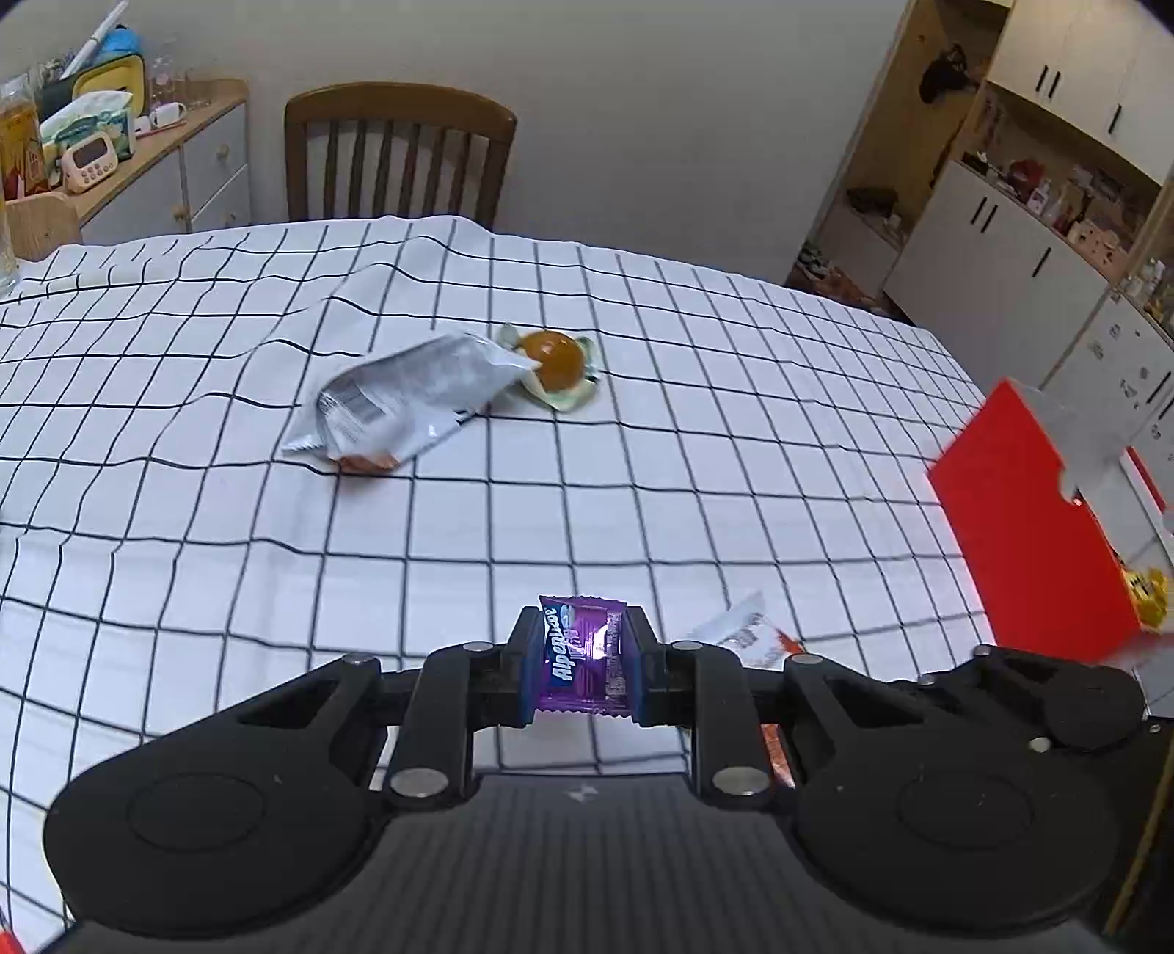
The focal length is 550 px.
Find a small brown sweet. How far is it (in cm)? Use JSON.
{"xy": [560, 356], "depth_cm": 31.1}
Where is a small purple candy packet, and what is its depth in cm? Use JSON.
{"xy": [580, 664], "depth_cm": 13.2}
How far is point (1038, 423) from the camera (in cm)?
27.1
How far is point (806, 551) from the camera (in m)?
0.296
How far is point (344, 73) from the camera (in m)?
0.718
